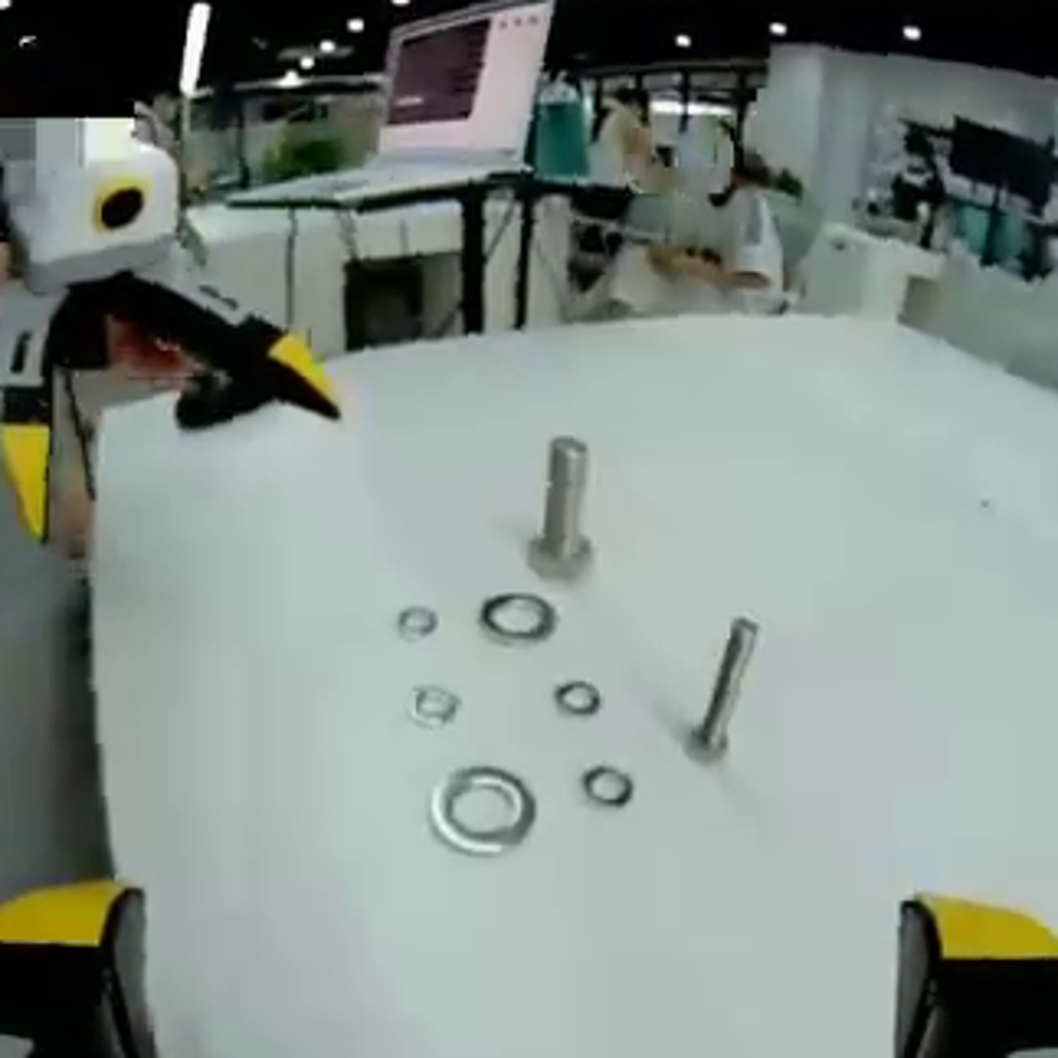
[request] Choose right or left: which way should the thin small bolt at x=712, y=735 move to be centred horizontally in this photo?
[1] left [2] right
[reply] 1
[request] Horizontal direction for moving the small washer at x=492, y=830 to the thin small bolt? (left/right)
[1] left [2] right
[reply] 2
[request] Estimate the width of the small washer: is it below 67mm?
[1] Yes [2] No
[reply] 1
